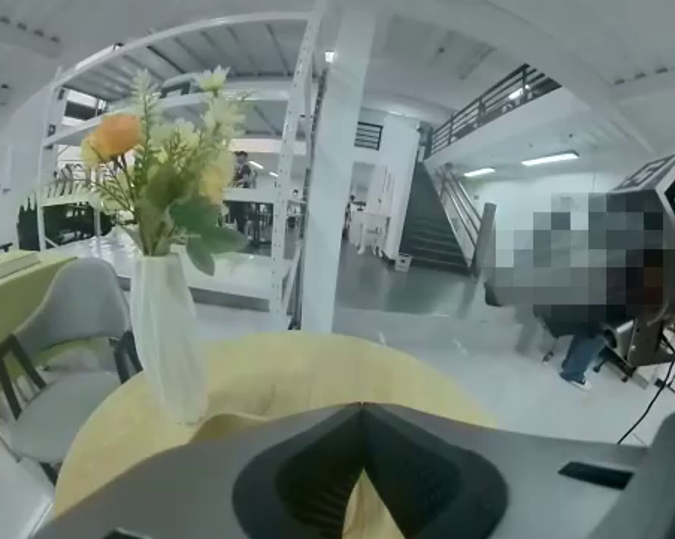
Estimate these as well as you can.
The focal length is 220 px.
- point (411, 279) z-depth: 268 cm
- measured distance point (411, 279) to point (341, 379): 250 cm
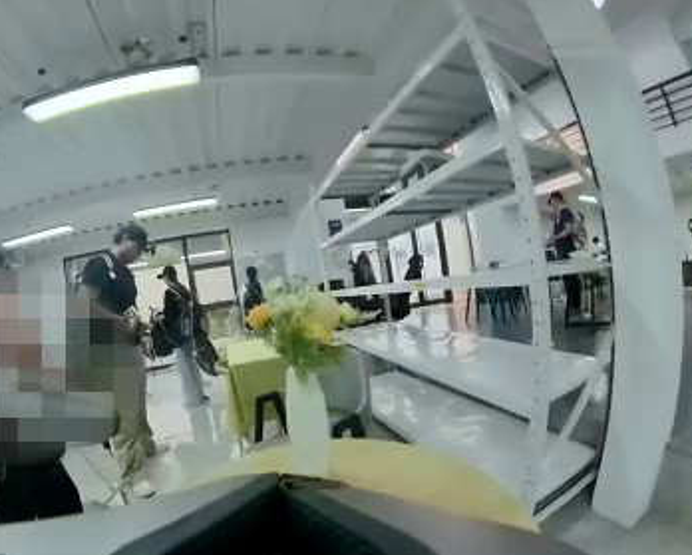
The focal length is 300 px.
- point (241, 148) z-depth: 345 cm
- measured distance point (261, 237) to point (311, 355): 483 cm
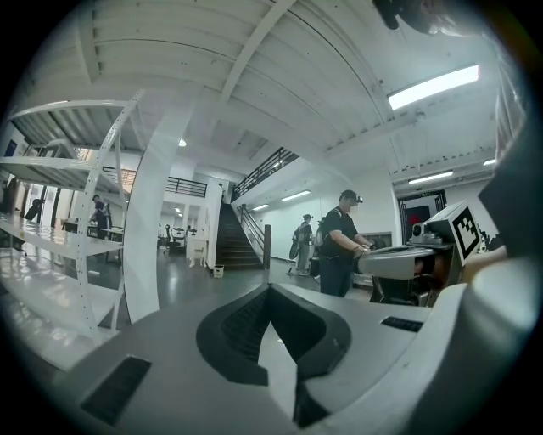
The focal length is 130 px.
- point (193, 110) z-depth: 110 cm
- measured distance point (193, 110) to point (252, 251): 384 cm
